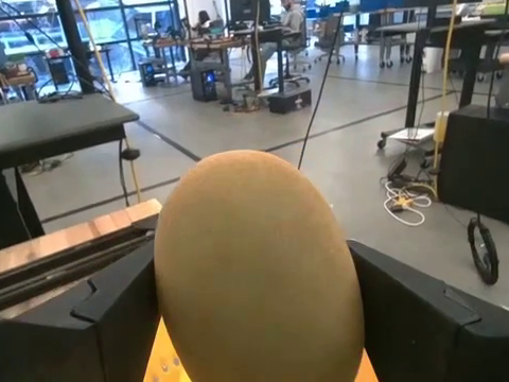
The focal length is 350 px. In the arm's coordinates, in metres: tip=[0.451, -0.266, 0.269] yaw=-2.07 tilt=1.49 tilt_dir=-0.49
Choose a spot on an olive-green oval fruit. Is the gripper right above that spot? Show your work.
Olive-green oval fruit: pixel (259, 265)
Where the gripper would land: (261, 251)
Error right in the image ≈ -0.002 m
Error up in the image ≈ -0.026 m
Image right, in the arm's axes = (cos(yaw), sin(yaw)) = (cos(-2.07), sin(-2.07)) = (-0.479, -0.878)
Image up, in the arm's axes = (-sin(yaw), cos(yaw)) = (0.878, -0.479)
Move = error right × image right + error up × image up = -0.002 × (-0.479, -0.878) + (-0.026) × (0.878, -0.479) = (-0.022, 0.014) m
Target = tip + move = (0.451, -0.266) + (-0.022, 0.014) = (0.429, -0.252) m
Distance to move = √((-0.022)² + 0.014²) = 0.026 m
Lined up (within 0.02 m)? 0.026 ≥ 0.02, so no
